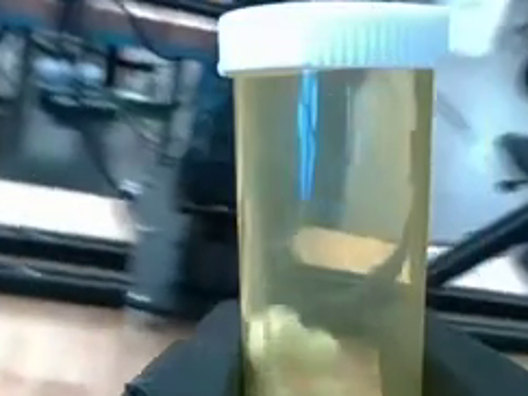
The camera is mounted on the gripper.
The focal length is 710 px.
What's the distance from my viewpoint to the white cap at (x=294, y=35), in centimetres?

8.0 cm, roughly.

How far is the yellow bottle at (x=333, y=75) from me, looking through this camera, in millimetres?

Roughly 80 mm.

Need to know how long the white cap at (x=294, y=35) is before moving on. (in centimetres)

It comes to about 2.7 cm.

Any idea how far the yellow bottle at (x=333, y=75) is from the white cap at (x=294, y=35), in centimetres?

Just about 0.6 cm.

